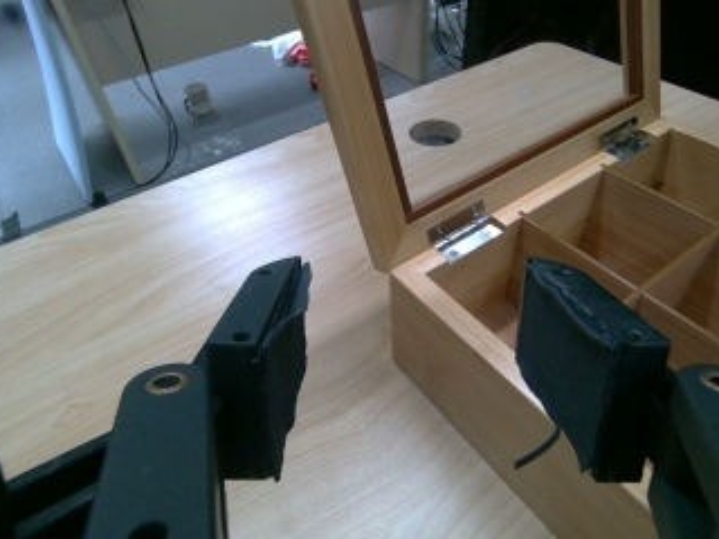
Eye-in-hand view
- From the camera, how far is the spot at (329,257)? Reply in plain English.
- 34.9 centimeters or so.
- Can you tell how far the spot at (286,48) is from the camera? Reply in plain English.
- 233.7 centimeters.
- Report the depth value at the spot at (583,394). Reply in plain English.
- About 7.7 centimeters from the camera.
